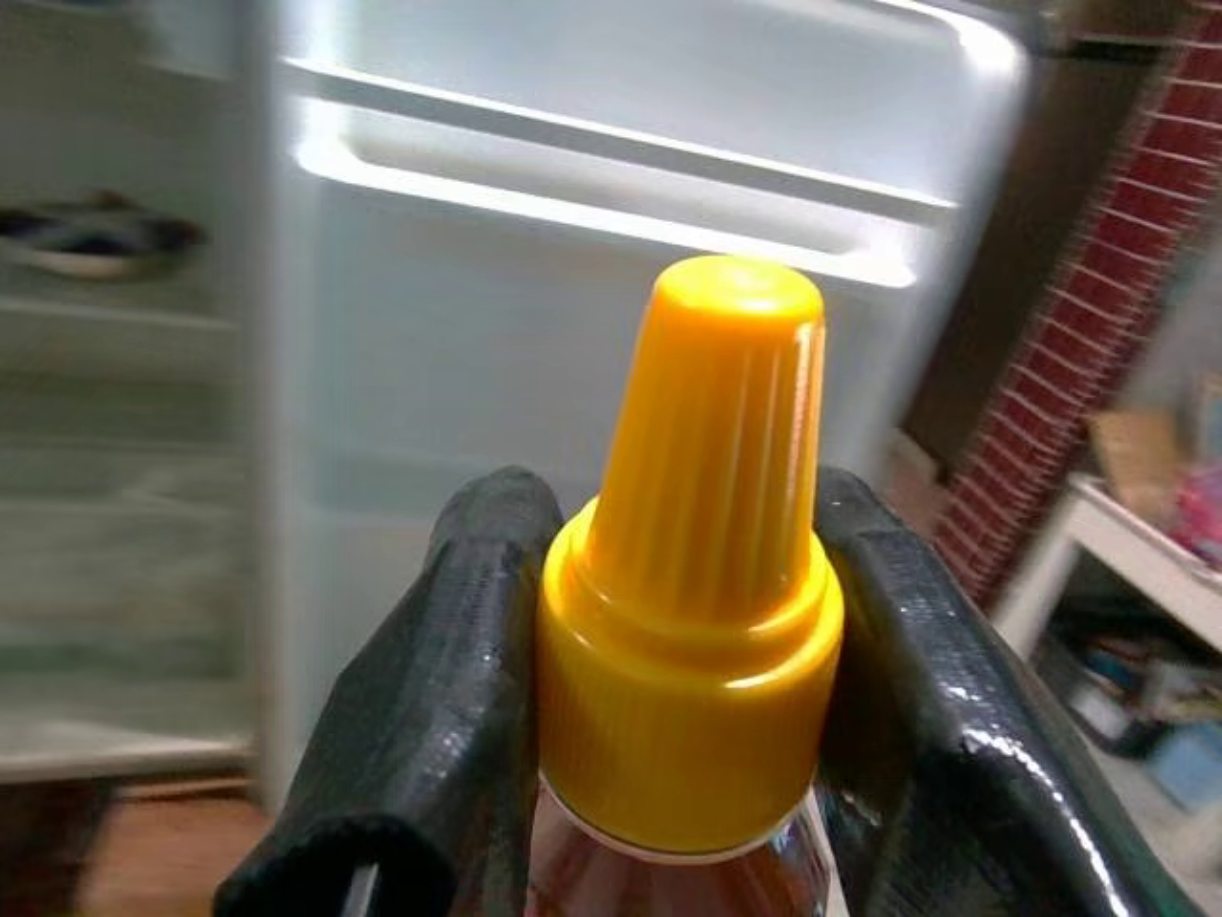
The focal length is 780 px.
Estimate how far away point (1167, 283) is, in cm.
121.3
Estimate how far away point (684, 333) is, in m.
0.061
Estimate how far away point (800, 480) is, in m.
0.064
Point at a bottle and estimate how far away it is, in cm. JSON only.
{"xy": [688, 575], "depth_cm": 6.3}
